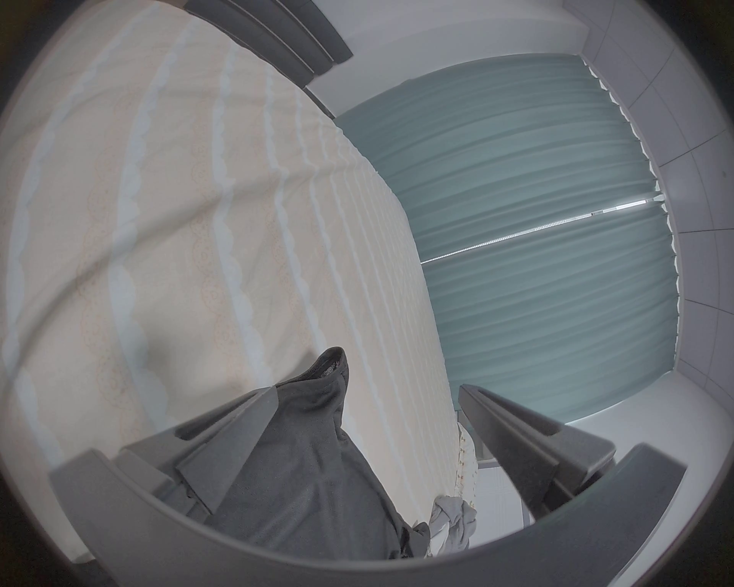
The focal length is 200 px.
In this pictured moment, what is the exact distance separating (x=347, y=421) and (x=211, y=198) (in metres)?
0.26

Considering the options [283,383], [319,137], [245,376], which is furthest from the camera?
[319,137]

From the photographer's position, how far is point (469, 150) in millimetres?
1182

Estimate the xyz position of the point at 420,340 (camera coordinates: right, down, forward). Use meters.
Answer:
(0.186, 0.161, 0.653)

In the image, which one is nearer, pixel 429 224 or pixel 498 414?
pixel 498 414

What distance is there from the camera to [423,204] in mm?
1382

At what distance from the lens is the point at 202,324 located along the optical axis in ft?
0.34

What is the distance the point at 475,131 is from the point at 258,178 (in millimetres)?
1759

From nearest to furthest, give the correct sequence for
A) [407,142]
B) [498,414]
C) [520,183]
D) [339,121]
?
[498,414], [520,183], [407,142], [339,121]

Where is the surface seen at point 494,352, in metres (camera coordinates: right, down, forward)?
(0.972, 0.451, 1.301)

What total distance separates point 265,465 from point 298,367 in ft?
0.28

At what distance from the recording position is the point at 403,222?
0.98 metres

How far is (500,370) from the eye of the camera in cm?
129.3

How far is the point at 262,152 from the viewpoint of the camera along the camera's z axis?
17.3 centimetres

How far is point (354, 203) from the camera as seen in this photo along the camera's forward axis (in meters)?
0.40

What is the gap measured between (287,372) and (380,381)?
191 millimetres

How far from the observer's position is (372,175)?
0.63 meters

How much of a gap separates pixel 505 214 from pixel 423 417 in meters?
1.39

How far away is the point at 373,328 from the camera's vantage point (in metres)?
0.33

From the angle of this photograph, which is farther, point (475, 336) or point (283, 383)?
point (475, 336)

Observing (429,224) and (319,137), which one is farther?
(429,224)

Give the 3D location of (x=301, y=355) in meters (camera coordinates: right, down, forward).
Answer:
(-0.060, 0.058, 0.175)

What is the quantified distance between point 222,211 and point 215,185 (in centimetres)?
2.3
